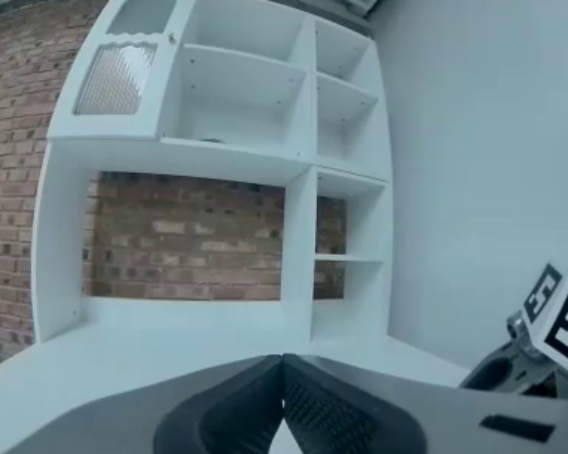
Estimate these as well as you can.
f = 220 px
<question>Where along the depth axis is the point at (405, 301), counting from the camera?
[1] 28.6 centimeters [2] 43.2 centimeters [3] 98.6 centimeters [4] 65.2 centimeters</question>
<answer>[3]</answer>
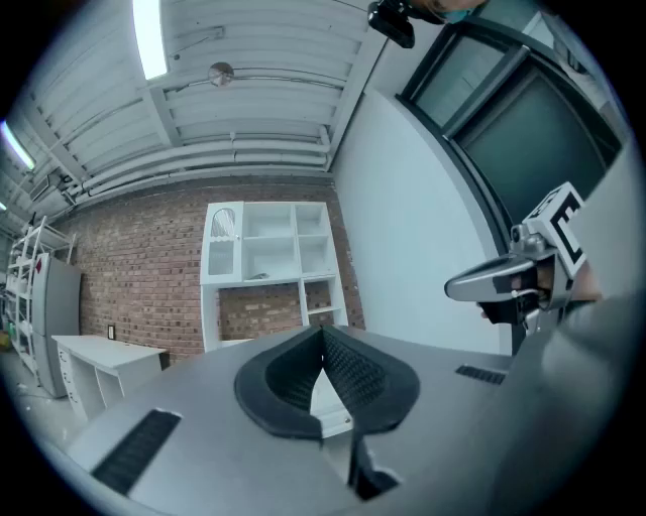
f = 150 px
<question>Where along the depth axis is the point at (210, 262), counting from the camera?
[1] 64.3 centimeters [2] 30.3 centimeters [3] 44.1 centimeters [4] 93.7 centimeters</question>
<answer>[4]</answer>
